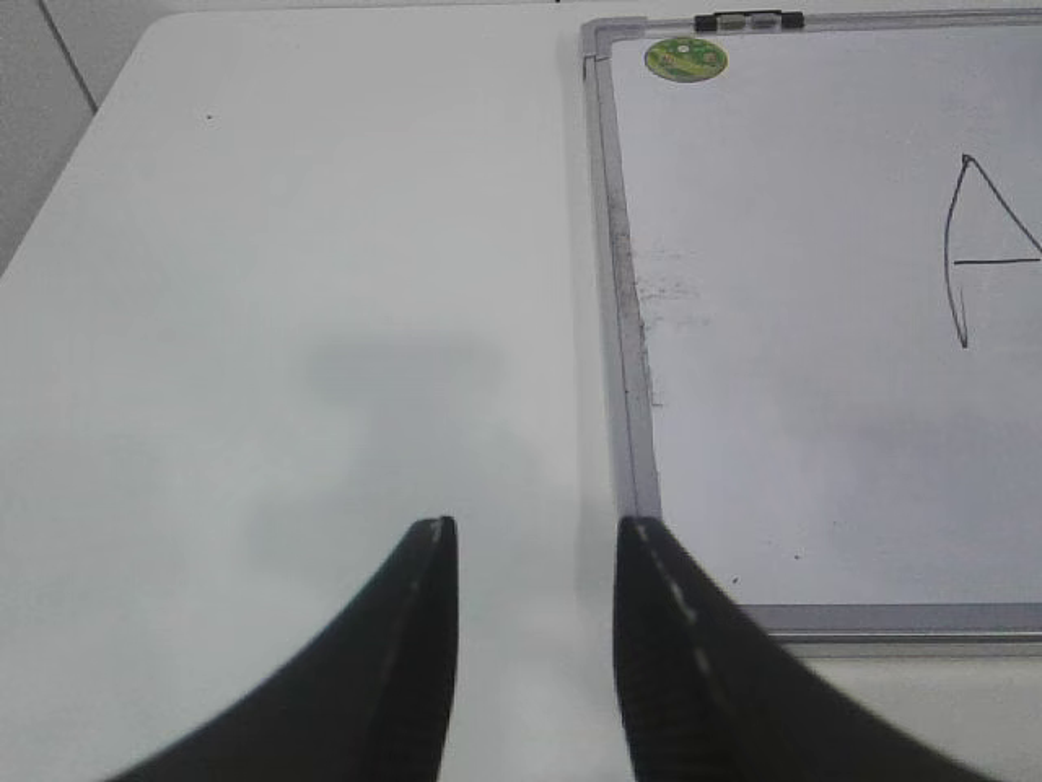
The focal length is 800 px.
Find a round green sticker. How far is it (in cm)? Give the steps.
Location: (686, 61)
Endpoints: (645, 60), (726, 60)
Span in pixels = 726 - 645 = 81 px
True span ≈ 5.6 cm
Depth = focal length · true span / span in pixels = 800 · 5.6 / 81 = 55.3 cm
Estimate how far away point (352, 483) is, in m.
0.36
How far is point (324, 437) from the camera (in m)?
0.38
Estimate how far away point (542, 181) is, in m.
0.49
